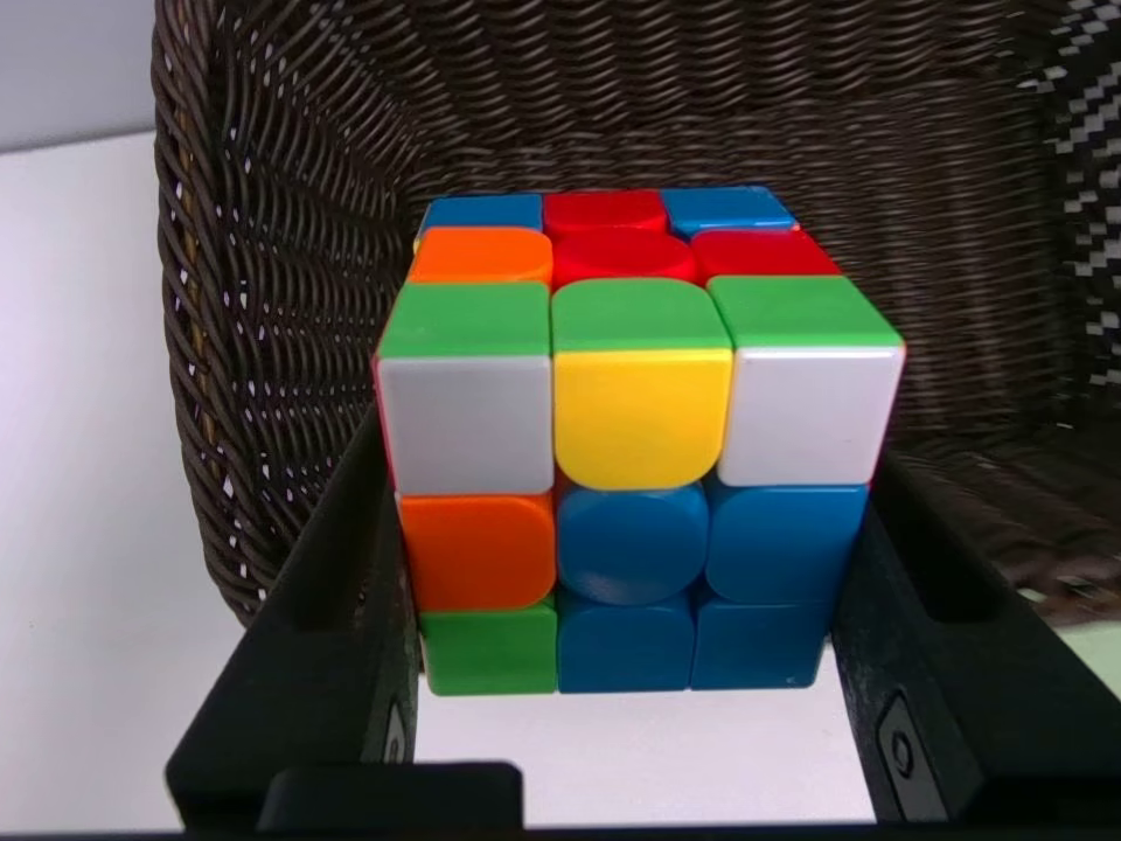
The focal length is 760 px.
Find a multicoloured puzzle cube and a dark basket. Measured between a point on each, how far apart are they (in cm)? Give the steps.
Multicoloured puzzle cube: pixel (642, 360), depth ≈ 8.5 cm
Dark basket: pixel (1026, 155), depth ≈ 25.8 cm
Offset in the image plane ≈ 17.7 cm
Depth offset = 25.8 − 8.5 = 17.3 cm
Straight-line distance = √(offset in the image plane² + depth offset²) = √(17.7² + 17.3²) = 24.8 cm
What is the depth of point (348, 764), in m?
0.066
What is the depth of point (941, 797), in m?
0.074
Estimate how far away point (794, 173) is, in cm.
26.9
